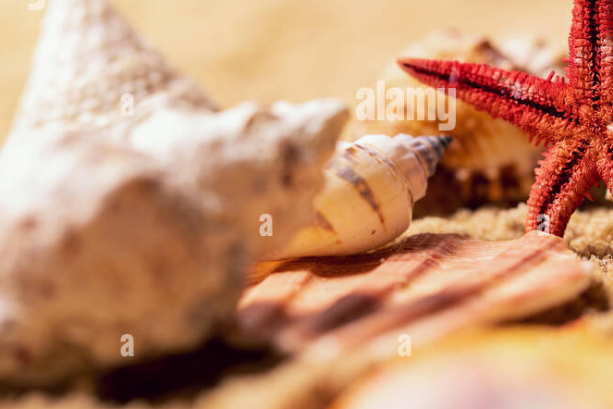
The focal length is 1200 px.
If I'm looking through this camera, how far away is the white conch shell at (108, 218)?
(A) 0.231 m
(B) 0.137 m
B
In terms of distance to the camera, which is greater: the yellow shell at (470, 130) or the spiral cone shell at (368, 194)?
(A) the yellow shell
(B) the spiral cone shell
A
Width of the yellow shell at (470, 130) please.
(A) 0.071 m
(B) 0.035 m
B
